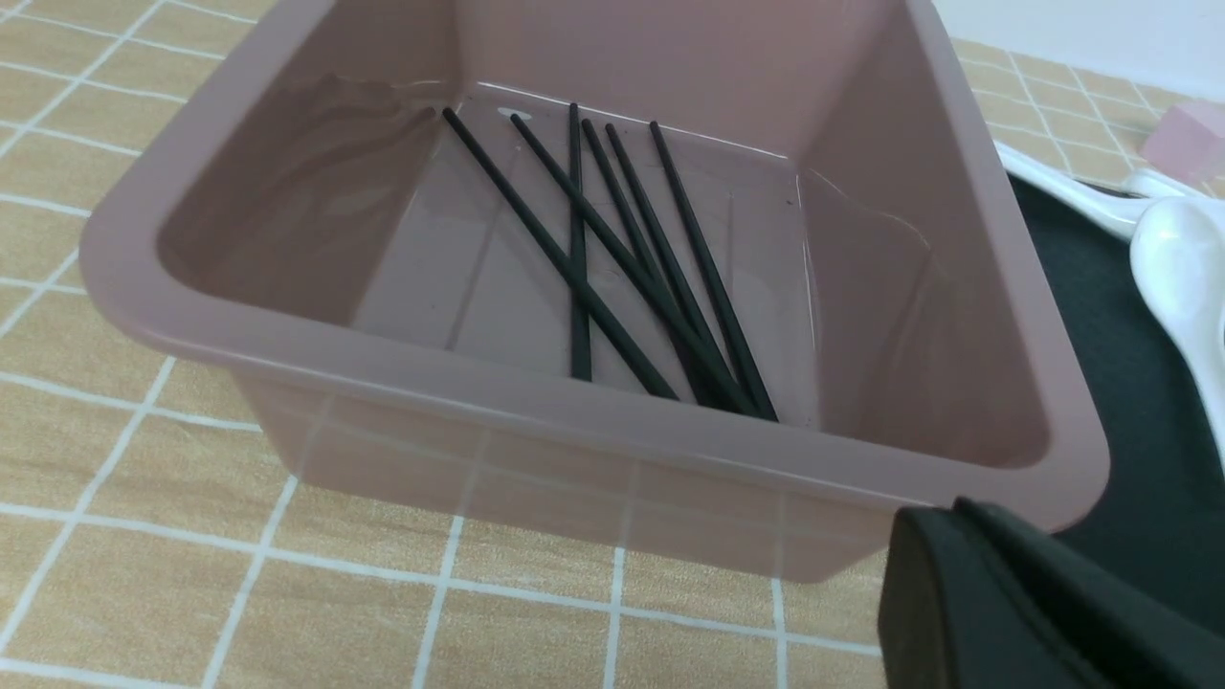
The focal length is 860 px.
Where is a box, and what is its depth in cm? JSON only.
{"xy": [968, 240], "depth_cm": 26.1}
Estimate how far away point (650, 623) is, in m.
0.238
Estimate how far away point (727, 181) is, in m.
0.404
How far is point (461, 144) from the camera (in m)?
0.375
